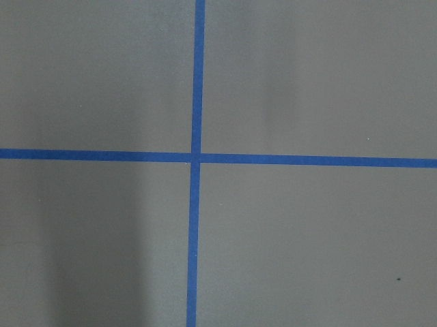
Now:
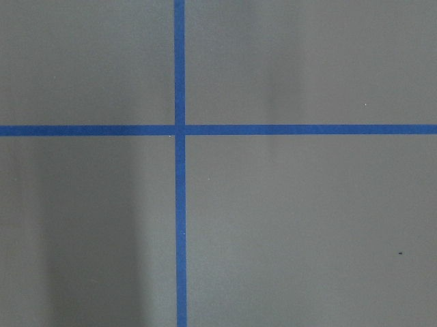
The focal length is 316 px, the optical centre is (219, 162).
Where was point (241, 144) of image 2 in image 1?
[252, 173]
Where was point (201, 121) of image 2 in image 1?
[215, 150]
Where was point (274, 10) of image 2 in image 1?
[286, 50]
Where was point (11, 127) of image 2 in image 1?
[37, 151]
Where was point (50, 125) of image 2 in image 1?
[74, 149]
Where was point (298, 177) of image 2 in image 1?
[304, 205]
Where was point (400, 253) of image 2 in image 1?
[398, 279]
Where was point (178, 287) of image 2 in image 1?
[188, 307]
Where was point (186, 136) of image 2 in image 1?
[201, 164]
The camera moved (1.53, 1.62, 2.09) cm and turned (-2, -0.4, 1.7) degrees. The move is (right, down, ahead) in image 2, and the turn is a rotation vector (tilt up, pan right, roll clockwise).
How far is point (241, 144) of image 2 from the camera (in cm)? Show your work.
In image 1: (252, 173)
Lens distortion: small
With the camera's turn undone = (252, 173) rotated by (2, 0.4, -1.7) degrees = (254, 161)
Parallax in y = 161 - 144 = 17 px
Pixels from centre = 161 - 162 = -1 px
Depth = (focal length * move down - pixels from centre * move ahead) / parallax = (316 * 1.62 - (-1) * 2.09) / 17 = (511.92 - (-2.09)) / 17 = 514.01 / 17 = 30.2 cm
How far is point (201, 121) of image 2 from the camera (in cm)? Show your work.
In image 1: (215, 150)
Lens distortion: small
With the camera's turn undone = (215, 150) rotated by (2, 0.4, -1.7) degrees = (217, 139)
Parallax in y = 139 - 121 = 18 px
Pixels from centre = 139 - 162 = -23 px
Depth = (focal length * move down - pixels from centre * move ahead) / parallax = (316 * 1.62 - (-23) * 2.09) / 18 = (511.92 - (-48.07)) / 18 = 559.99 / 18 = 31.1 cm
